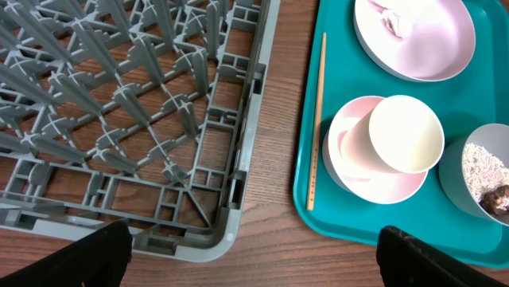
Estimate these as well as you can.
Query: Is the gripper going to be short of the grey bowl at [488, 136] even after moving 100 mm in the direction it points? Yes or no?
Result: yes
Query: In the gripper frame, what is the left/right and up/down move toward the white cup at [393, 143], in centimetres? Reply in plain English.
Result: In gripper coordinates, pointing the fingers straight at the white cup at [393, 143] calls for a shift of 13 cm to the right and 3 cm down.
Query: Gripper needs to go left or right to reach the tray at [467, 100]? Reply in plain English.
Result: Compared with the jaws, the tray at [467, 100] is off to the right.
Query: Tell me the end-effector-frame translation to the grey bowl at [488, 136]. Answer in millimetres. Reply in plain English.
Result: In the gripper frame, the offset from the fingertips to the grey bowl at [488, 136] is 298 mm to the right, 63 mm down and 228 mm forward.
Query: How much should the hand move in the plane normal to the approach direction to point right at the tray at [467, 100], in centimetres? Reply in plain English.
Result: To center the tray at [467, 100] on the tool axis, the gripper moves 31 cm to the right and 3 cm down.
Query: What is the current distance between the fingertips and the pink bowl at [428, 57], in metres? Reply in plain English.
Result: From the fingertips, the distance to the pink bowl at [428, 57] comes to 0.41 m.
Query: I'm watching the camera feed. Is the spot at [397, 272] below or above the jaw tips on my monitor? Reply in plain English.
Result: The spot at [397, 272] appears below the jaw tips in the image.
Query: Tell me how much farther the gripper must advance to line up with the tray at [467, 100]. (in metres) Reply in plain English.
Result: The fingertips would come level with the tray at [467, 100] after a forward move of 0.29 m.
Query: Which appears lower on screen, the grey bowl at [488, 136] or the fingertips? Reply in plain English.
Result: In the photo, the fingertips appear lower than the grey bowl at [488, 136].
